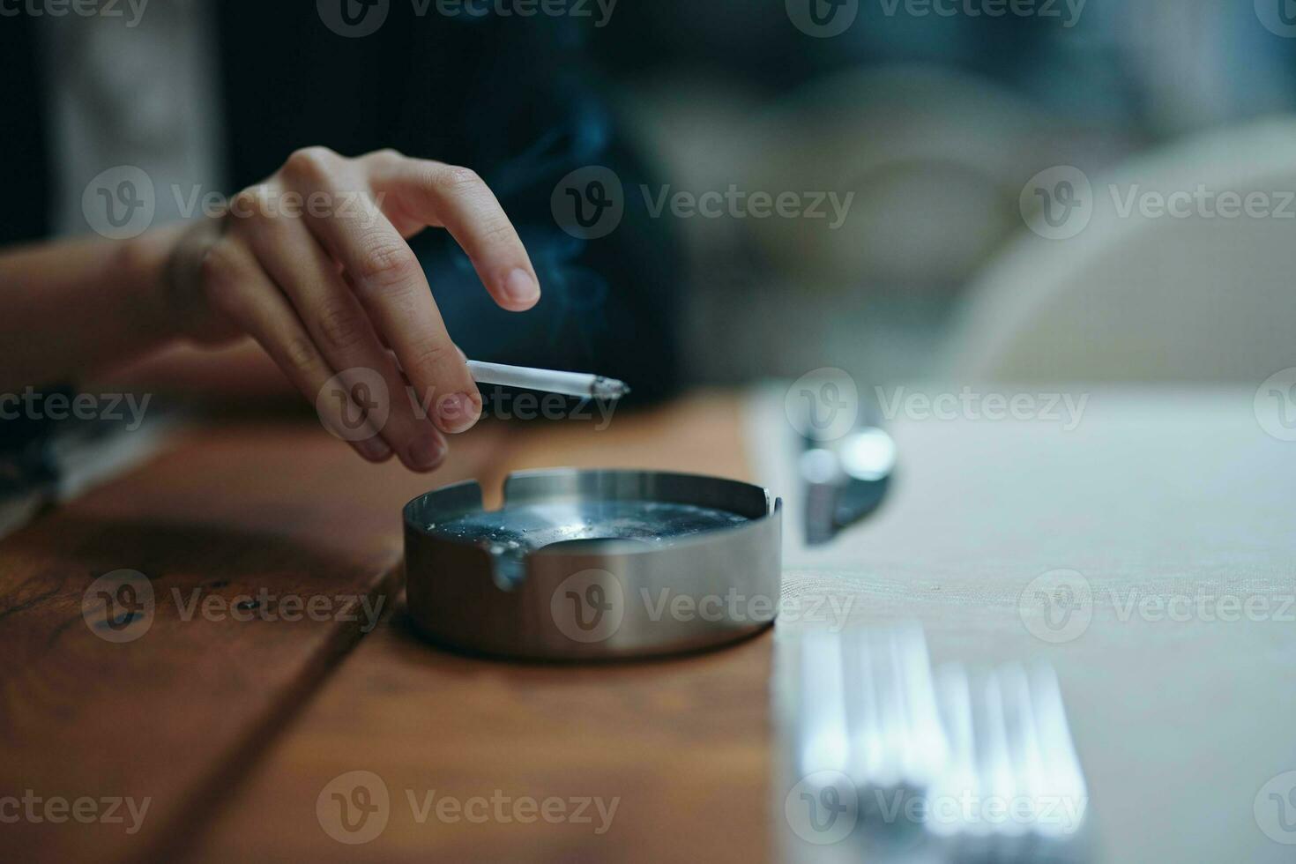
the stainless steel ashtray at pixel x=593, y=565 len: 10 cm.
